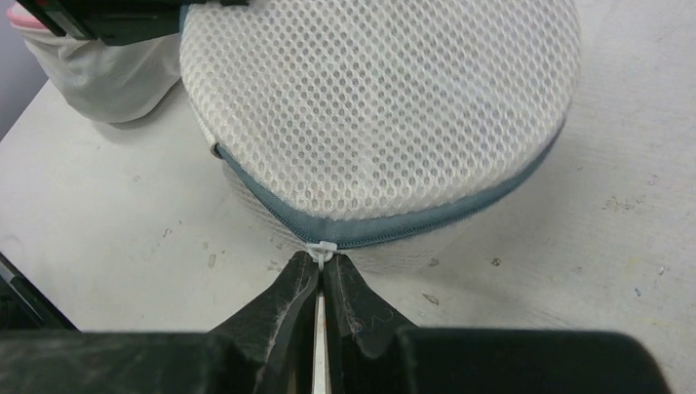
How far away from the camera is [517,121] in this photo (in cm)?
15.3

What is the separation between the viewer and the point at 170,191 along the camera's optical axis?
1.256ft

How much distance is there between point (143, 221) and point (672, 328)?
15.28 inches

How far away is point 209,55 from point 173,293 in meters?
0.230

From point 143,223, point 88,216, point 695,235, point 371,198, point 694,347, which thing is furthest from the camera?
point 88,216

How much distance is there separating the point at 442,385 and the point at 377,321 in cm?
5.5

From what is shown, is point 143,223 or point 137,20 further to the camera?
point 143,223

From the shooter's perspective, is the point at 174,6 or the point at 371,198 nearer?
the point at 371,198

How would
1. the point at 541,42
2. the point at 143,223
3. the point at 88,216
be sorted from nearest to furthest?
the point at 541,42 < the point at 143,223 < the point at 88,216

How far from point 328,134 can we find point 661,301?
0.644ft

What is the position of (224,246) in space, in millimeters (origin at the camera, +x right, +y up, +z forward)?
(-99, -39, 333)

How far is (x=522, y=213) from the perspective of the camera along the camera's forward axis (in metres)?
0.264

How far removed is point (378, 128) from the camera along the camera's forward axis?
0.152 metres

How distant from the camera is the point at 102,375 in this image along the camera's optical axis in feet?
0.099

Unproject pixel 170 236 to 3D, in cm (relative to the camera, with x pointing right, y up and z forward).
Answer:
(-15.5, -3.4, 35.9)

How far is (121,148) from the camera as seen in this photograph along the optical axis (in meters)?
0.437

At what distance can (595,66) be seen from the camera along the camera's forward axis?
29.1 cm

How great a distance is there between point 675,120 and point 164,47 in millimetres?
415

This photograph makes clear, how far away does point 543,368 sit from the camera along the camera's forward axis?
0.033m

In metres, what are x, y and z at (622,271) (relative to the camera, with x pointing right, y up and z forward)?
(0.148, -0.040, 0.232)

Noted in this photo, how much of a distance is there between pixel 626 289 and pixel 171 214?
33.8 centimetres

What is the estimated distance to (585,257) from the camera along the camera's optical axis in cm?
24.1

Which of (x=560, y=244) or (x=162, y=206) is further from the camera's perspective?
(x=162, y=206)
